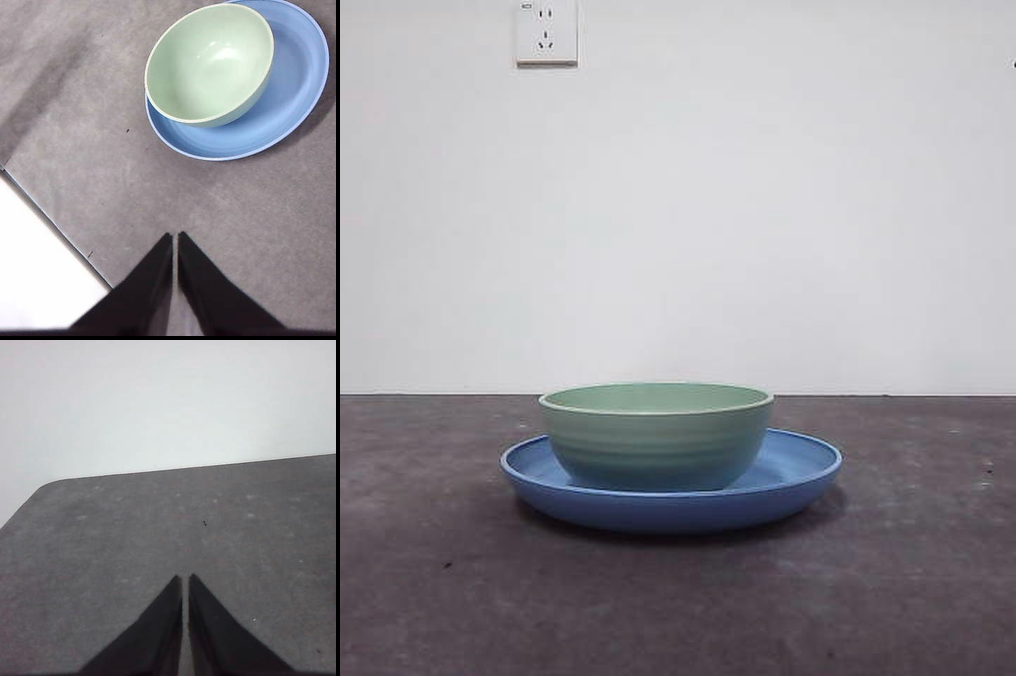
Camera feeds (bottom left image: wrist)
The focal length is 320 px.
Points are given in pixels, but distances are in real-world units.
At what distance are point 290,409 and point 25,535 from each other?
0.583 meters

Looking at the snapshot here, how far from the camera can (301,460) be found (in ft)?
2.375

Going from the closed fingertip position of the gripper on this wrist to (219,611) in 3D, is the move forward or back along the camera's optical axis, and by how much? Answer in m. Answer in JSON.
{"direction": "back", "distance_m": 0.032}

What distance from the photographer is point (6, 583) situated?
0.411 meters

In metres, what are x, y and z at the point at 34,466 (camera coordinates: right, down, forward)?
(-0.297, -0.093, 0.732)

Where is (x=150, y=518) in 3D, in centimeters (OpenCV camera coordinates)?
(-2.9, 1.7, 53.7)

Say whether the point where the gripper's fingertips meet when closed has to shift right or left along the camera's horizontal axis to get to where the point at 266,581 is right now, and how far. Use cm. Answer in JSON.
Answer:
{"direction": "right", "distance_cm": 10.7}

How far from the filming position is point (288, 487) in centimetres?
59.3

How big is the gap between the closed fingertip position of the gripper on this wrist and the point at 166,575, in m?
0.276

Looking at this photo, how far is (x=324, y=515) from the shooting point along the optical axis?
0.486 meters

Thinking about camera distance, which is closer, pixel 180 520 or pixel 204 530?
pixel 204 530

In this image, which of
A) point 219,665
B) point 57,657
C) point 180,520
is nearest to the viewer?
point 219,665

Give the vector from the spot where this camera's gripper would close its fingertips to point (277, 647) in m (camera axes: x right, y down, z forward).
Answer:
(0.091, 0.096, 0.160)

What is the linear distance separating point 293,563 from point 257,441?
15.76 inches

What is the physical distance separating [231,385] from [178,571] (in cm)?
44.9

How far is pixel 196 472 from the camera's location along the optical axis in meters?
0.720

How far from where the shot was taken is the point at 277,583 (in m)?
0.359

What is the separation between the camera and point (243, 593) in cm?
35.1

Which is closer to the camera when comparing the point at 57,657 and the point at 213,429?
the point at 57,657

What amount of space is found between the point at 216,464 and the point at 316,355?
0.988 feet

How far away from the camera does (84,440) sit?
2.332ft

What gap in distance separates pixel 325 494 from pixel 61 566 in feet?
1.472

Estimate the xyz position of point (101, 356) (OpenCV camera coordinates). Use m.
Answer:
(-0.130, -0.300, 0.642)

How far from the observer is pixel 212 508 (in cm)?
54.5

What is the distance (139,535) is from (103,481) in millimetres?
276

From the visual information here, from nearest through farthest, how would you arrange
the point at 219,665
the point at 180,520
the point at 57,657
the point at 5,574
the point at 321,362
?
the point at 219,665
the point at 57,657
the point at 5,574
the point at 180,520
the point at 321,362

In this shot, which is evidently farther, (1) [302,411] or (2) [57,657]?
(1) [302,411]
